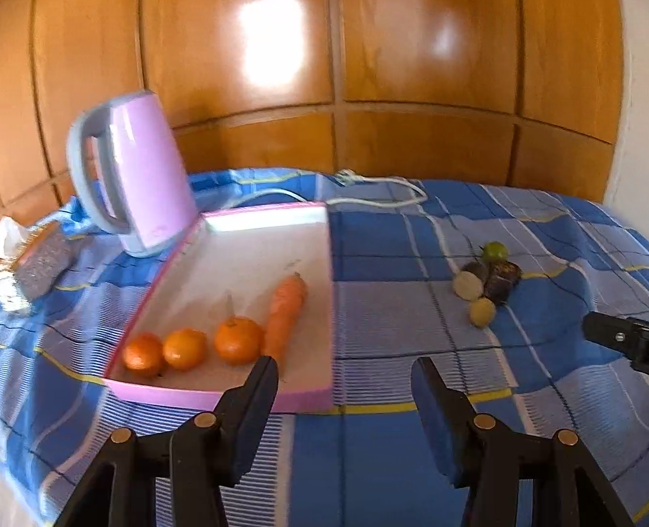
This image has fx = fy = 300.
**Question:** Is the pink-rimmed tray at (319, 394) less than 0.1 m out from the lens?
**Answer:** No

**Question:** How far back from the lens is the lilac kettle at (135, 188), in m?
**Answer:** 0.341 m

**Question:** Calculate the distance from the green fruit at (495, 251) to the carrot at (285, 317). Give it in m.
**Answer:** 0.252 m

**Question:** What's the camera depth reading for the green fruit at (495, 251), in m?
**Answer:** 0.312 m

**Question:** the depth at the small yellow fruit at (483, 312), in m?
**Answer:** 0.238 m

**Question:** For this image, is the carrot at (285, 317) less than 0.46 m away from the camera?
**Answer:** Yes

